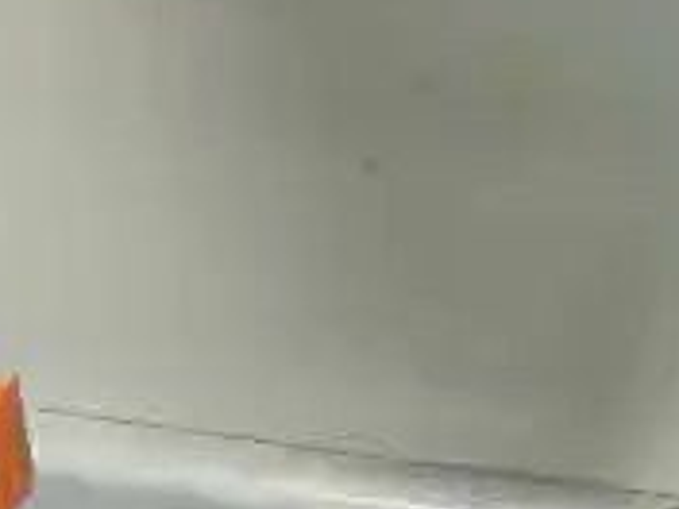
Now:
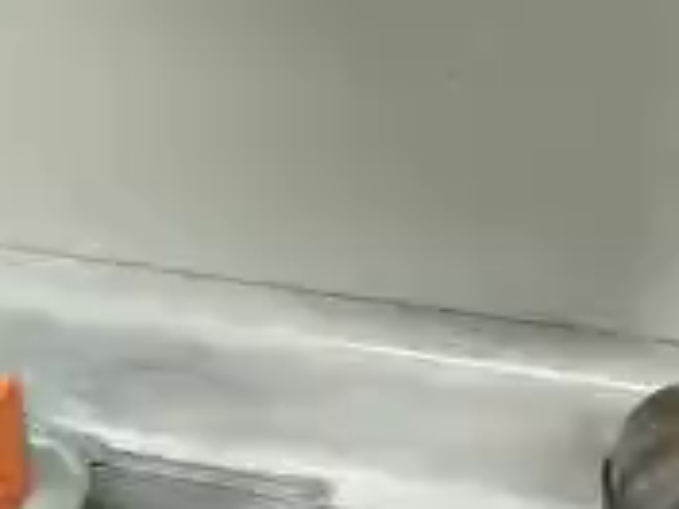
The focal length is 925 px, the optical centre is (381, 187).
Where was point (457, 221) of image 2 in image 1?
[459, 383]
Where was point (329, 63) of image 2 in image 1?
[351, 245]
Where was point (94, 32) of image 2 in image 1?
[149, 219]
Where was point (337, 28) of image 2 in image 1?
[359, 217]
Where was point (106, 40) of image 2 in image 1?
[159, 225]
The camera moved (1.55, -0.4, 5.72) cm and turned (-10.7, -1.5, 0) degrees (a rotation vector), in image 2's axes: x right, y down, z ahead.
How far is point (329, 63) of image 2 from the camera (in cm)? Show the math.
In image 1: (351, 245)
Lens distortion: small
Without the rotation = (351, 245) rotated by (10.7, 1.5, 0) degrees = (375, 72)
Shift in x = 375 - 329 = 46 px
Pixels from centre = 375 - 381 = -6 px
Depth = (focal length * move right - pixels from centre * move ahead) / shift = (925 * 1.55 - (-6) * 5.72) / 46 = (1433.75 - (-34.32)) / 46 = 1468.07 / 46 = 31.9 cm
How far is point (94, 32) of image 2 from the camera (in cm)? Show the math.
In image 1: (149, 219)
Lens distortion: small
Without the rotation = (149, 219) rotated by (10.7, 1.5, 0) degrees = (172, 45)
Shift in x = 172 - 94 = 78 px
Pixels from centre = 172 - 381 = -209 px
Depth = (focal length * move right - pixels from centre * move ahead) / shift = (925 * 1.55 - (-209) * 5.72) / 78 = (1433.75 - (-1195.48)) / 78 = 2629.23 / 78 = 33.7 cm
